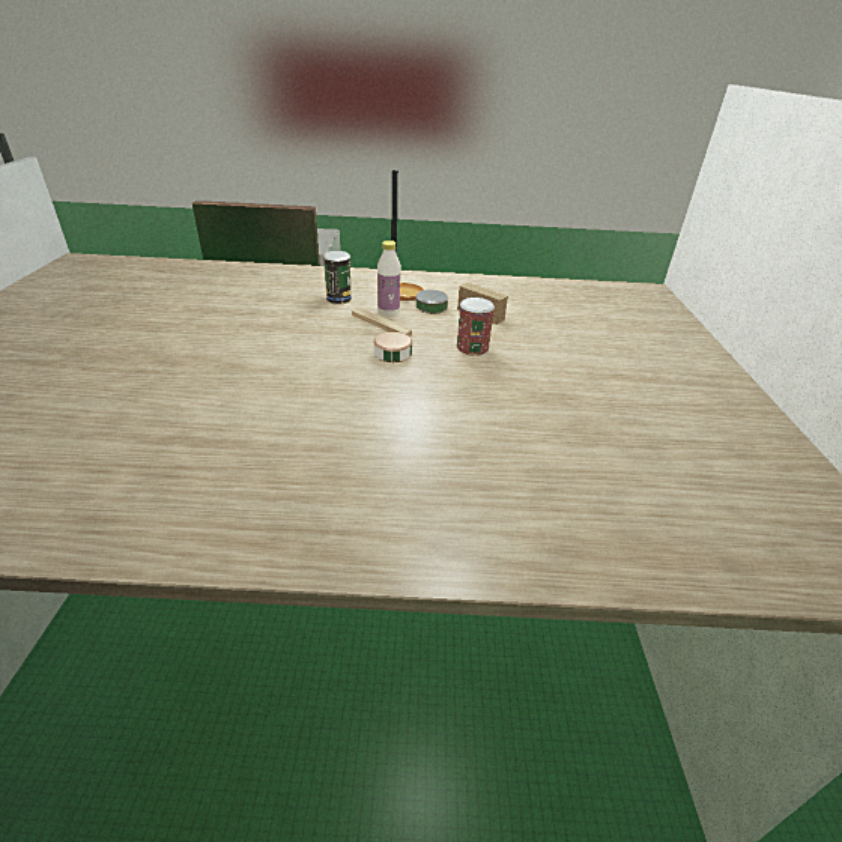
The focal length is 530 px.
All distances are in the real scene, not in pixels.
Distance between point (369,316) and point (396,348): 0.211 m
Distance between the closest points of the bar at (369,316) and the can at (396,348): 0.035 m
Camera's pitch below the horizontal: 36 degrees
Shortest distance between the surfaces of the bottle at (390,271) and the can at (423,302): 0.045 m
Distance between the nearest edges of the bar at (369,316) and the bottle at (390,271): 0.028 m
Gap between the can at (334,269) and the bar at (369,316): 0.059 m
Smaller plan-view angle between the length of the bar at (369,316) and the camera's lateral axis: 41 degrees
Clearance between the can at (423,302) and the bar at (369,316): 0.114 m
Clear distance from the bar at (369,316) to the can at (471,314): 0.114 m
